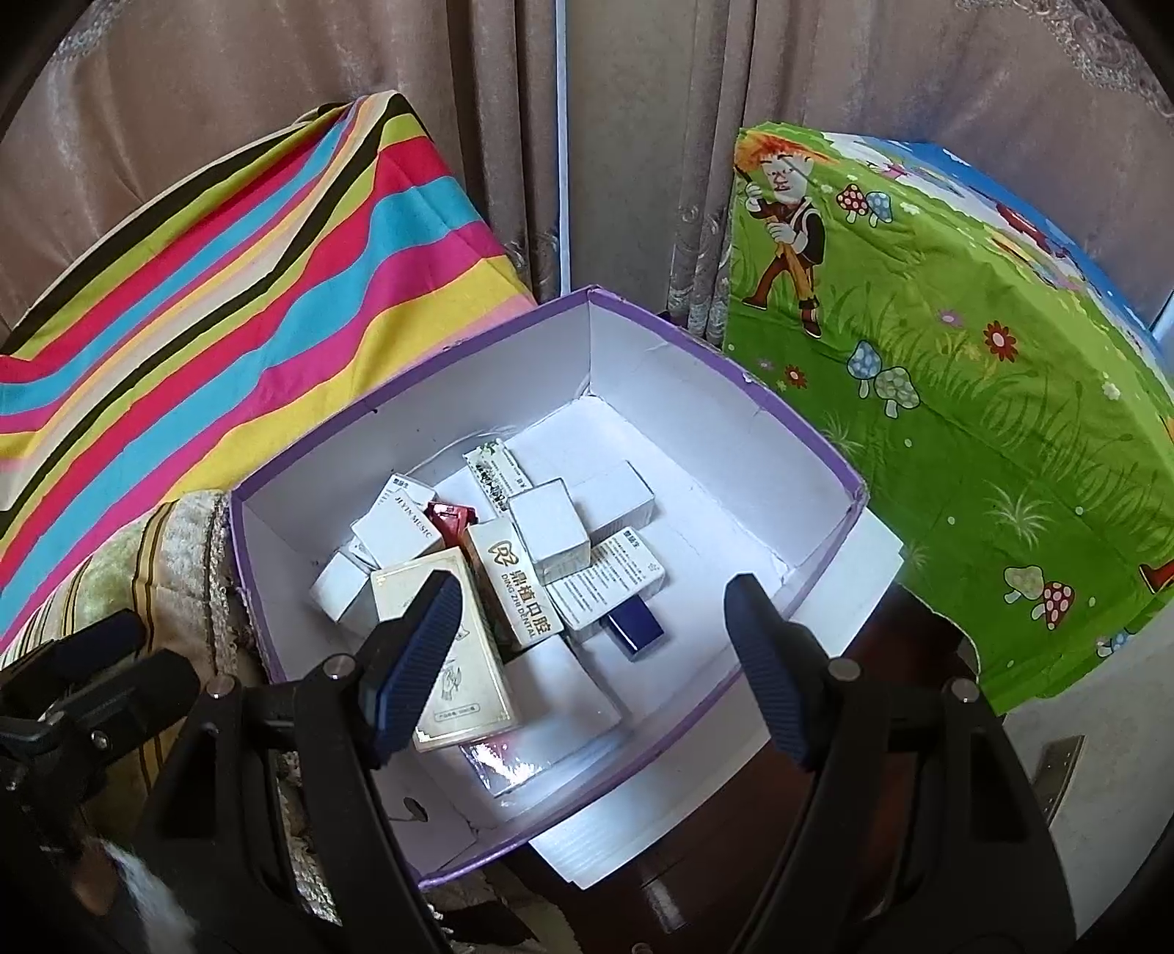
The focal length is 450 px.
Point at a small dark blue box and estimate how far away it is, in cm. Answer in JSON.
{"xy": [635, 624], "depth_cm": 23.7}
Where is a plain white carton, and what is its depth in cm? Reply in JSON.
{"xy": [551, 533], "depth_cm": 23.5}
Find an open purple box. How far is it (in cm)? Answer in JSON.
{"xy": [844, 469], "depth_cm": 22.1}
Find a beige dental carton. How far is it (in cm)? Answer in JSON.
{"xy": [513, 579], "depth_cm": 25.1}
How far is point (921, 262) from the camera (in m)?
0.307
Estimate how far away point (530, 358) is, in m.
0.323
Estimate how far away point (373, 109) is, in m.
0.355
